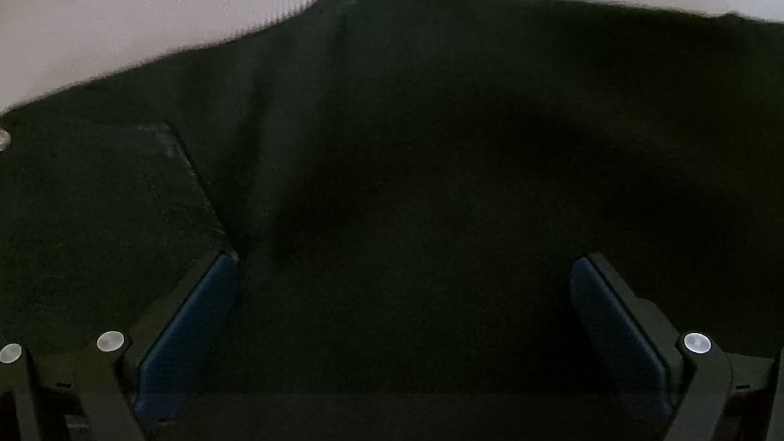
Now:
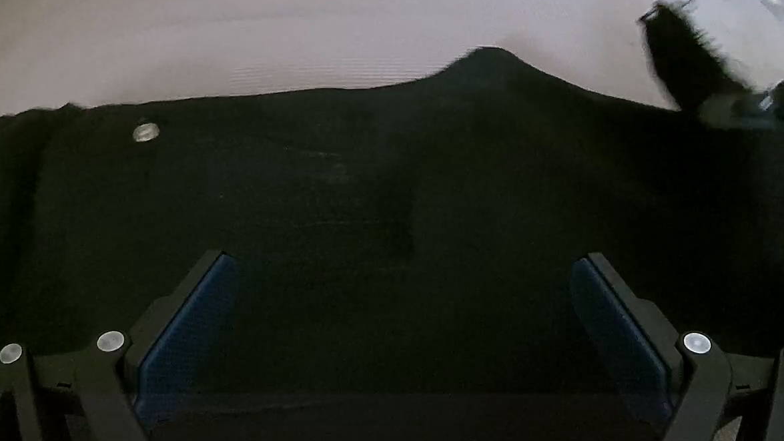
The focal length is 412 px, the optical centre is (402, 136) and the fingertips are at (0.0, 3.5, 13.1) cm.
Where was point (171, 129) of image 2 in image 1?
[27, 132]
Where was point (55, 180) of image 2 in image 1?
out of view
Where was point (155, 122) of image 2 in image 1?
[8, 128]
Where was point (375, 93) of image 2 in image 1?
[252, 44]
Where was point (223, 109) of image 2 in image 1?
[70, 98]
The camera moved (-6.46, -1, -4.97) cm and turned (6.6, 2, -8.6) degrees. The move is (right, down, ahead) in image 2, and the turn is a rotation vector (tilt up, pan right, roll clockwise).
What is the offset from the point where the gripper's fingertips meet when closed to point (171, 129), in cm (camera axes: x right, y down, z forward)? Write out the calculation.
In image 1: (27, 132)
Lens distortion: too large to triangulate
Depth by eye ≈ 17.2 cm
Right of the camera ≈ -10.9 cm
Down from the camera ≈ -0.3 cm
Offset = (right, down, depth) - fingertips = (-10.9, -0.3, 17.2) - (0.0, 3.5, 13.1) = (-10.9, -3.8, 4.1) cm
Would closing now pinch that exact spot? no
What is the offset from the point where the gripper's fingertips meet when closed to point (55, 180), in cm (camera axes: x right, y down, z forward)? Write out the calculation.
In image 1: out of view, so can't triangulate
Depth by eye ≈ 14.0 cm
Right of the camera ≈ -16.1 cm
Down from the camera ≈ 2.0 cm
Offset = (right, down, depth) - fingertips = (-16.1, 2.0, 14.0) - (0.0, 3.5, 13.1) = (-16.1, -1.5, 0.9) cm
Would closing now pinch that exact spot? no
